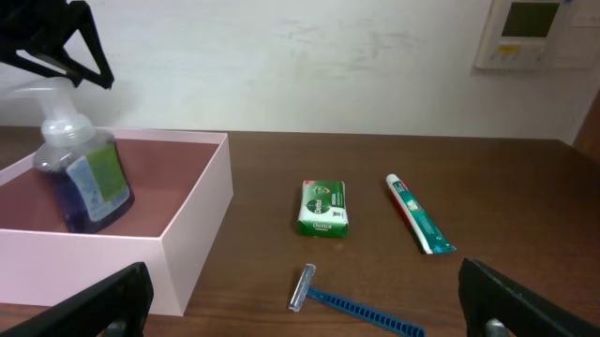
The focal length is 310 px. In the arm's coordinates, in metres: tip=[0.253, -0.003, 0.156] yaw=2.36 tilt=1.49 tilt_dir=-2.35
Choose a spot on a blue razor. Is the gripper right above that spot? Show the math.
Blue razor: at (354, 309)
Going straight down, the gripper lands: below the image
Gap right in the image ~ 0.055 m
Gap up in the image ~ 0.108 m
Image right, in the arm's axes = (cos(yaw), sin(yaw)) = (cos(2.36), sin(2.36)) = (-0.710, 0.704)
Image up, in the arm's axes = (-sin(yaw), cos(yaw)) = (-0.704, -0.710)
Move = gap right * image right + gap up * image up = 0.055 * (-0.710, 0.704) + 0.108 * (-0.704, -0.710) = (-0.115, -0.038) m
Goal = tip + move = (0.253, -0.003) + (-0.115, -0.038) = (0.138, -0.041) m
Length of the move = sqrt((-0.115)**2 + (-0.038)**2) = 0.121 m
Lined up (within 0.02 m)? 0.121 >= 0.02, so no
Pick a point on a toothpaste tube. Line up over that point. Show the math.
Toothpaste tube: at (432, 240)
Going straight down, the gripper lands: below the image
Gap right in the image ~ 0.154 m
Gap up in the image ~ 0.192 m
Image right, in the arm's axes = (cos(yaw), sin(yaw)) = (cos(2.36), sin(2.36)) = (-0.710, 0.704)
Image up, in the arm's axes = (-sin(yaw), cos(yaw)) = (-0.704, -0.710)
Move = gap right * image right + gap up * image up = 0.154 * (-0.710, 0.704) + 0.192 * (-0.704, -0.710) = (-0.245, -0.028) m
Goal = tip + move = (0.253, -0.003) + (-0.245, -0.028) = (0.008, -0.031) m
Length of the move = sqrt((-0.245)**2 + (-0.028)**2) = 0.247 m
Lined up before moving (within 0.02 m)? 0.247 >= 0.02, so no
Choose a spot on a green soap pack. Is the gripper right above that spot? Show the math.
Green soap pack: at (323, 215)
Going straight down, the gripper lands: below the image
Gap right in the image ~ 0.032 m
Gap up in the image ~ 0.212 m
Image right, in the arm's axes = (cos(yaw), sin(yaw)) = (cos(2.36), sin(2.36)) = (-0.710, 0.704)
Image up, in the arm's axes = (-sin(yaw), cos(yaw)) = (-0.704, -0.710)
Move = gap right * image right + gap up * image up = 0.032 * (-0.710, 0.704) + 0.212 * (-0.704, -0.710) = (-0.172, -0.128) m
Goal = tip + move = (0.253, -0.003) + (-0.172, -0.128) = (0.081, -0.131) m
Length of the move = sqrt((-0.172)**2 + (-0.128)**2) = 0.214 m
Lined up (within 0.02 m)? 0.214 >= 0.02, so no
